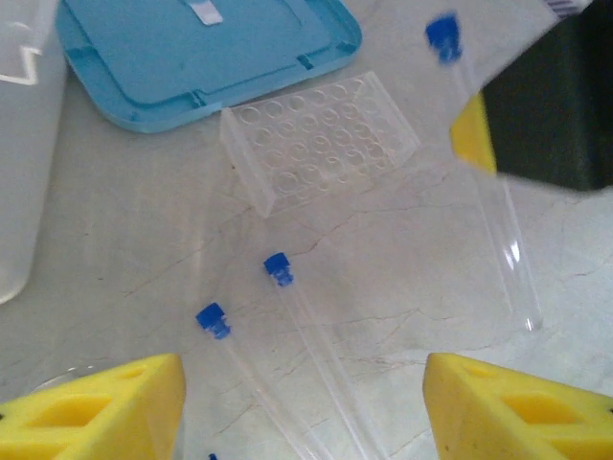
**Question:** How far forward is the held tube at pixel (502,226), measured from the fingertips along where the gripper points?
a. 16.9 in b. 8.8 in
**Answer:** b

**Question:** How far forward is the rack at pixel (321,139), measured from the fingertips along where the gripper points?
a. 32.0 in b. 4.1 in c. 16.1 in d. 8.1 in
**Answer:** d

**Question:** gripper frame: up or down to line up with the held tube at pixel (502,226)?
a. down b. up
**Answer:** a

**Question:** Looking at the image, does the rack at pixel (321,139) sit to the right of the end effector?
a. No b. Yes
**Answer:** b

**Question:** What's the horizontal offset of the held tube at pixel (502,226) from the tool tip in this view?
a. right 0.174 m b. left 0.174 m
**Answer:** a

